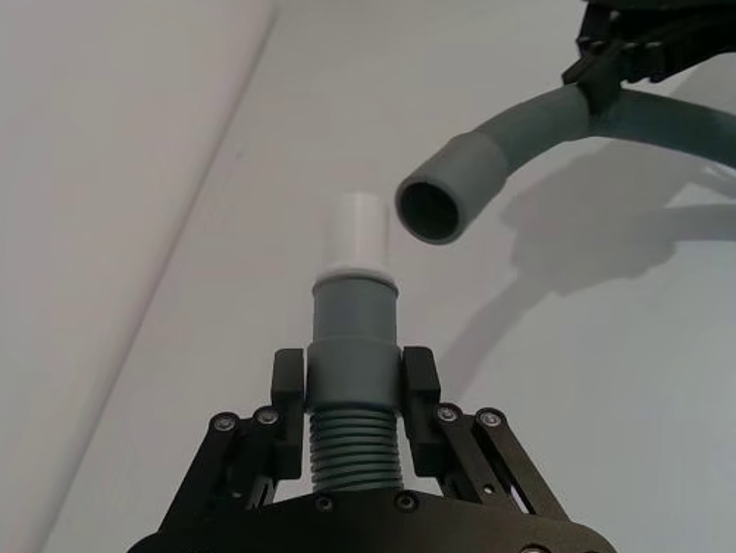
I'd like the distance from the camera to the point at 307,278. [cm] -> 41.4 centimeters, roughly.
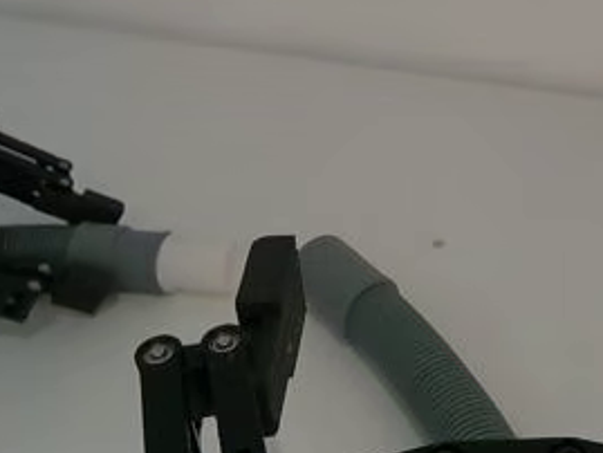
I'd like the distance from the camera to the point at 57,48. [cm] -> 54.6 centimeters, roughly.
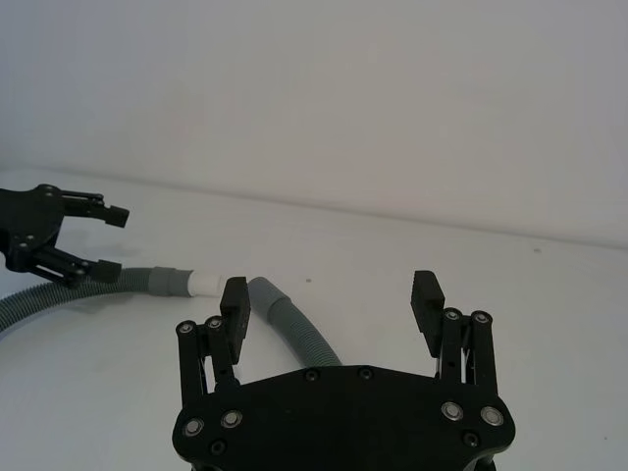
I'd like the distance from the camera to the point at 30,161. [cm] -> 57.5 centimeters, roughly.
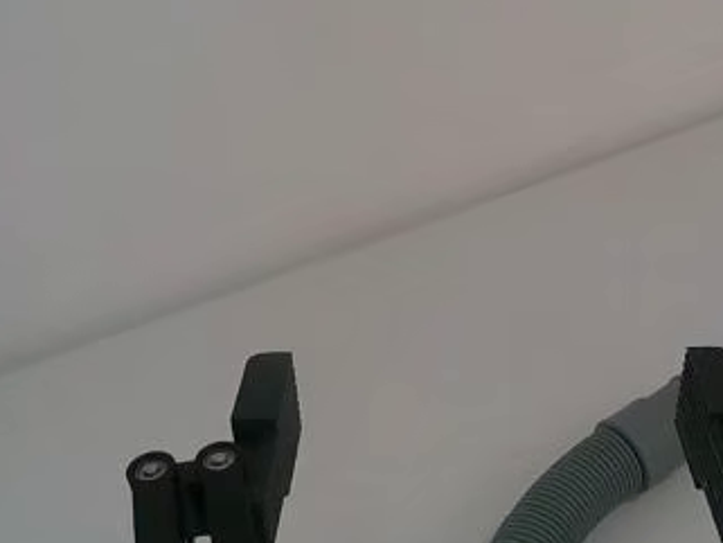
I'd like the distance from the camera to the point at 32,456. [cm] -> 32.7 centimeters, roughly.
